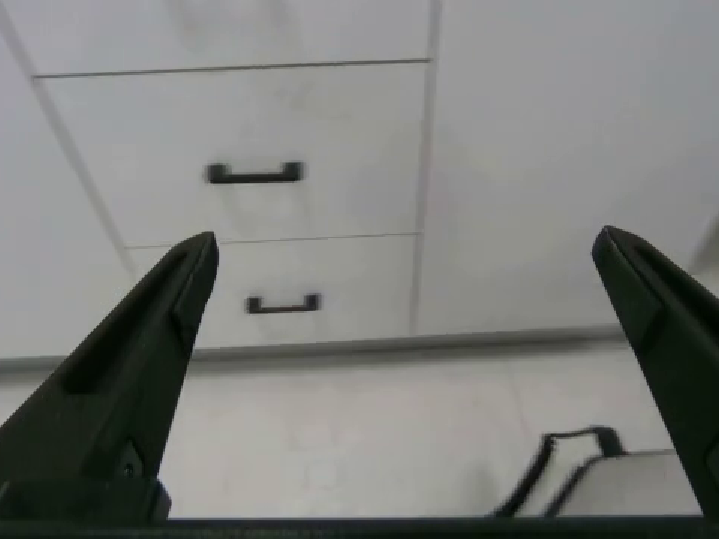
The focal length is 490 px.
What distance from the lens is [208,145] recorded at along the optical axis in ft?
1.695

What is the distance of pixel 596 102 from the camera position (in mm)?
501

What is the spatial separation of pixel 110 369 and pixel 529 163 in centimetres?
53.8

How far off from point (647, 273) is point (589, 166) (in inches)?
19.99

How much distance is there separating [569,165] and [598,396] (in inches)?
16.97

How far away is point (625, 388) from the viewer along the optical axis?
2.613ft

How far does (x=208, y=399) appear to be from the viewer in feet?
2.637

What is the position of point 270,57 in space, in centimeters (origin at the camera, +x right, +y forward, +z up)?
(-8.2, 45.8, 19.6)

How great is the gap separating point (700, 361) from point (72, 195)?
60.3cm

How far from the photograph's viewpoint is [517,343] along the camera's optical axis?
856mm

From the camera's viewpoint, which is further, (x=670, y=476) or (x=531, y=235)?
(x=531, y=235)

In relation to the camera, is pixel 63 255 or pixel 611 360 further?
pixel 611 360

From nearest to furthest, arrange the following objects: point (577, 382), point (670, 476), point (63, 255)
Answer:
point (670, 476)
point (63, 255)
point (577, 382)

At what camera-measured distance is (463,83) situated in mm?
481

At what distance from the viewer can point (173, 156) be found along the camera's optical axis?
0.523m

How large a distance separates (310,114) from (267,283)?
249mm

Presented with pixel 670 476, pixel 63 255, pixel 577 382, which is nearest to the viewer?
pixel 670 476

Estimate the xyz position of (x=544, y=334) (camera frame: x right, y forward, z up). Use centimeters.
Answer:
(32.4, 84.7, -11.4)

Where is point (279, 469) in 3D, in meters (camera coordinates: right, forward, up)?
(-0.118, 0.729, -0.297)

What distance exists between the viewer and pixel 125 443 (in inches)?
3.15

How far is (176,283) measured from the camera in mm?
106

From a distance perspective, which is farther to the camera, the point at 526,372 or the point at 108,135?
the point at 526,372

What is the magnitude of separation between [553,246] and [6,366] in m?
0.902
